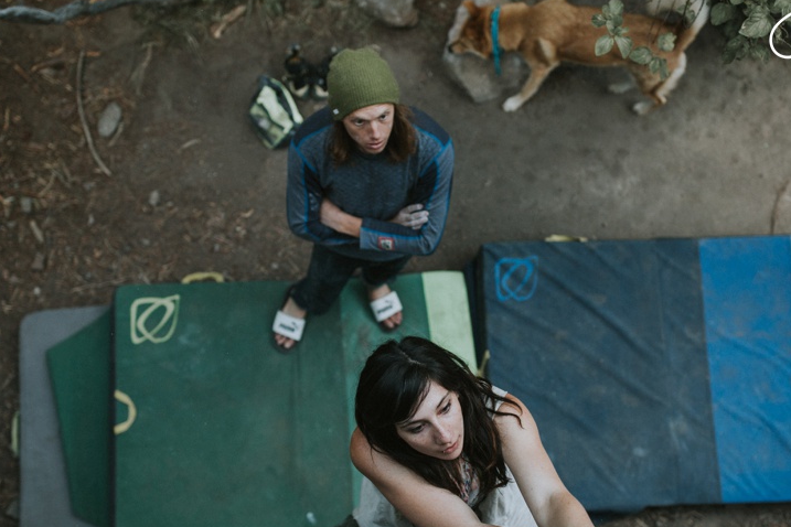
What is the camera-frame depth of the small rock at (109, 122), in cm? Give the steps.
Edges: (116, 102), (103, 138)
True size parallel to the image plane ≈ 21.0 cm
Size in the image = √((116 − 103)² + (138 − 102)²) = 38 px
Focal length ≈ 730 px
Distance = focal length × true size ÷ size in the image = 730 × 21.0 ÷ 38 = 403.4 cm
